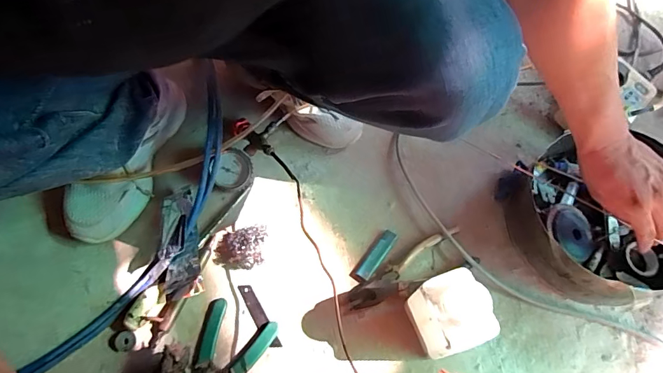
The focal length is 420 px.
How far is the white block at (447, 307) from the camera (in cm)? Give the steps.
Endpoints: (414, 329), (491, 295)
Actual size ≈ 10.1 cm
Size in the image = √((491 - 414)² + (329 - 295)²) = 84 px
Distance = focal length · actual size / size in the image = 420 · 10.1 / 84 = 50.5 cm
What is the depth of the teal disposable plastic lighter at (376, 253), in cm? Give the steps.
Endpoints: (392, 231), (356, 281)
Actual size ≈ 8.8 cm
Size in the image = √((392 - 356)² + (281 - 231)²) = 62 px
Distance = focal length · actual size / size in the image = 420 · 8.8 / 62 = 59.6 cm
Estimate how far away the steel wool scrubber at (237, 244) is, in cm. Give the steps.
Endpoints: (214, 250), (262, 249)
Actual size ≈ 6.9 cm
Size in the image = √((262 - 214)² + (250 - 249)²) = 48 px
Distance = focal length · actual size / size in the image = 420 · 6.9 / 48 = 60.4 cm
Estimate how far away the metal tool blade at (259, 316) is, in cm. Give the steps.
Endpoints: (242, 285), (275, 347)
Actual size ≈ 9.6 cm
Size in the image = √((275 - 242)² + (347 - 285)²) = 70 px
Distance = focal length · actual size / size in the image = 420 · 9.6 / 70 = 57.6 cm
